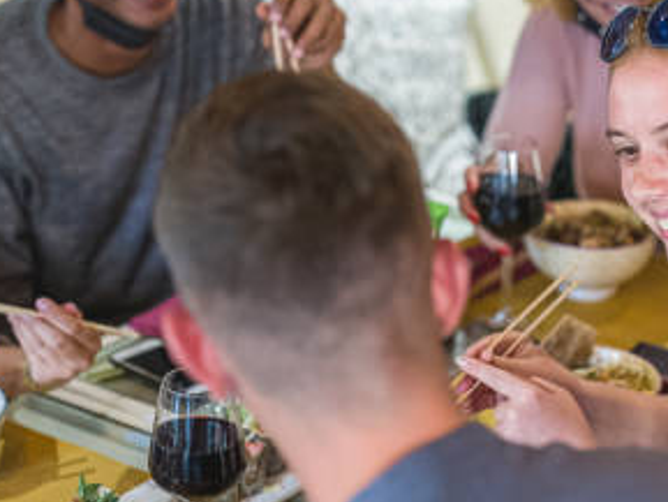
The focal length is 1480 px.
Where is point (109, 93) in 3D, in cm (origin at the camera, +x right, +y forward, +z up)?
(-38, 251, 26)

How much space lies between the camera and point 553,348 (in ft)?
6.12

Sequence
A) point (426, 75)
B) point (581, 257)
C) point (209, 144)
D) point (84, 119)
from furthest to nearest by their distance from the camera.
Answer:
point (426, 75) → point (84, 119) → point (581, 257) → point (209, 144)

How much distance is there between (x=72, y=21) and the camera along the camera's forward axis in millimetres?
2478

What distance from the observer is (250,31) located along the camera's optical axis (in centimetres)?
273

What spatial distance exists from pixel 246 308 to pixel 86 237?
5.61ft

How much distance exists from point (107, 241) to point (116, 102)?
0.81ft

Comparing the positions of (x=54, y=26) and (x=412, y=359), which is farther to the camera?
(x=54, y=26)

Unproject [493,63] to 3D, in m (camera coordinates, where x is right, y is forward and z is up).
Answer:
(0.42, 3.90, 0.49)

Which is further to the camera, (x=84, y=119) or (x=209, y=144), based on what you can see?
(x=84, y=119)

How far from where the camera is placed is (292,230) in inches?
33.6

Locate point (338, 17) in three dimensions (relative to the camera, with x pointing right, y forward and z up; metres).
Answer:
(0.01, 2.45, 0.39)

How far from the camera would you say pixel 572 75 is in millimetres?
2746

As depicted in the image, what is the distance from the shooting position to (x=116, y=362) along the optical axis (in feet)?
6.22

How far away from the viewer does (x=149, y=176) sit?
8.51 feet

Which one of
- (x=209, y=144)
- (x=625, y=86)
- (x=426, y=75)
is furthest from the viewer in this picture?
(x=426, y=75)

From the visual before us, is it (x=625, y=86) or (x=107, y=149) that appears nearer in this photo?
(x=625, y=86)

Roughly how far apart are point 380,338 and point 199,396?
1.89 feet

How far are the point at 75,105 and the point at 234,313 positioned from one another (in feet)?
5.43

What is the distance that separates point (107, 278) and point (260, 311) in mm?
1762

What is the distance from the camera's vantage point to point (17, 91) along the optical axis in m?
2.42

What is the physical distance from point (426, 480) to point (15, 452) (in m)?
0.97

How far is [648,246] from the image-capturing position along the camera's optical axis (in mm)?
2145
